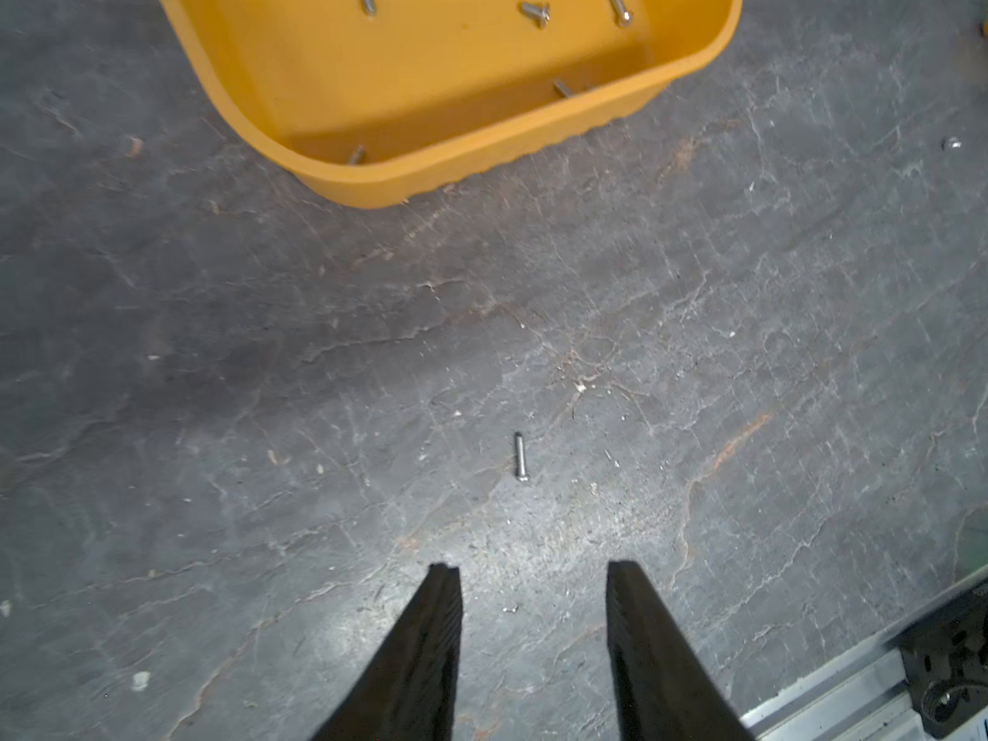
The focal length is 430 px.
| the short screw seen at (540, 11) z-depth (inches) | 9.4 |
| Up/down to aim the gripper at the short screw seen at (540, 11) (camera frame) | up |
| the short screw seen at (540, 11) lateral position vs fingertips (inches) | 0.3 right |
